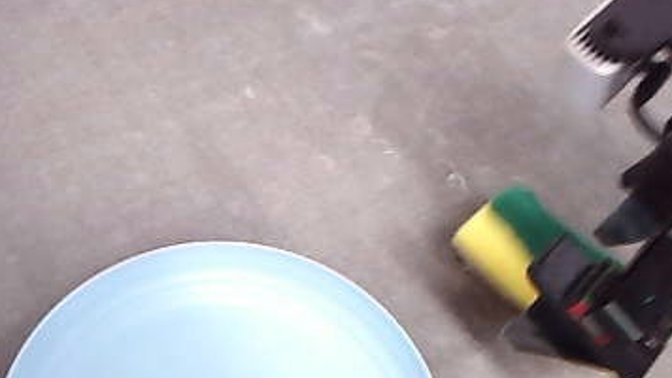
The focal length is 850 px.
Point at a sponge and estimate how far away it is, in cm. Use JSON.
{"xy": [499, 242], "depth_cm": 42.8}
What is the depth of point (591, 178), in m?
0.504
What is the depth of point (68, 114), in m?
0.486
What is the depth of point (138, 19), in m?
0.529
